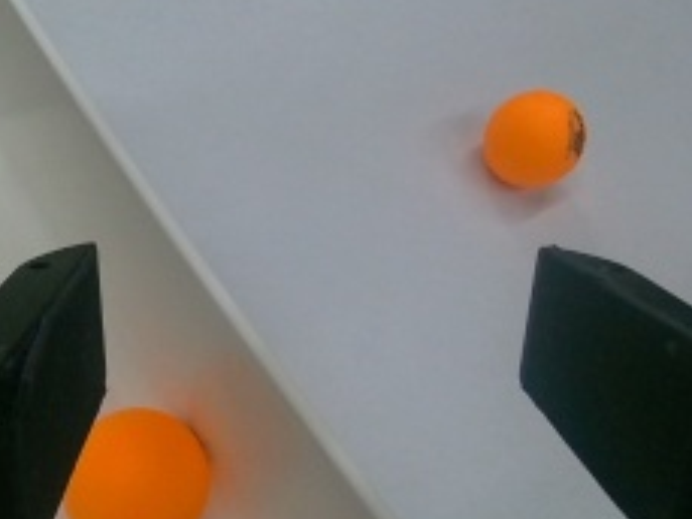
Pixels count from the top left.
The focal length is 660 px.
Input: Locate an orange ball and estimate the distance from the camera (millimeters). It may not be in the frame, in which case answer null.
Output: <137, 481>, 165 millimetres
